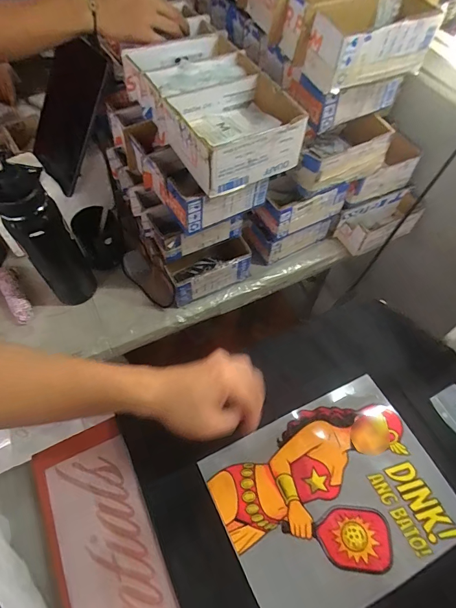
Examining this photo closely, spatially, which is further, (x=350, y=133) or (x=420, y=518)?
(x=350, y=133)

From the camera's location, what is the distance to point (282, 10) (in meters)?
0.527

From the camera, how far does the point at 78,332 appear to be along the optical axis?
26.89 inches

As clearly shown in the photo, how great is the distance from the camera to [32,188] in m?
0.493

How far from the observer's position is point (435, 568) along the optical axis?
1.270 feet

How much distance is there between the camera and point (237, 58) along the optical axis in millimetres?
566

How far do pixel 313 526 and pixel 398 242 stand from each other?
67.7cm

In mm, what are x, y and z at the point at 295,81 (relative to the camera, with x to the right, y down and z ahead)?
(110, -360, 595)

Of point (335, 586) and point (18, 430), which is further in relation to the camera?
point (18, 430)

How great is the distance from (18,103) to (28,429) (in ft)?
2.963

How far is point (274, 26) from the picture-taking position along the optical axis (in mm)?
553

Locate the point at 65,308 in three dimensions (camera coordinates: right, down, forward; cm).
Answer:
(-31.1, 0.9, 70.0)

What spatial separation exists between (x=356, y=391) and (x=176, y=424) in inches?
9.72

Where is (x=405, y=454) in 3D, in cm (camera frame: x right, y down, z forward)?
(21.6, 18.2, 44.5)

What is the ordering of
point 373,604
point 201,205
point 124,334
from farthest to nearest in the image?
point 124,334, point 201,205, point 373,604

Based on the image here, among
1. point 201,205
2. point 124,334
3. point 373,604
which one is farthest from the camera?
point 124,334

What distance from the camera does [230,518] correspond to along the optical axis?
0.407 meters

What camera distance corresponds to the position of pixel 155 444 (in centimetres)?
44.5

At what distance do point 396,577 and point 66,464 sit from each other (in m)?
0.382

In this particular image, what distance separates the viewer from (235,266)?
680 millimetres

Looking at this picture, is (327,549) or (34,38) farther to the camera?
(34,38)

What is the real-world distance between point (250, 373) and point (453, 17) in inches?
31.84

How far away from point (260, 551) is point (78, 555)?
195 mm
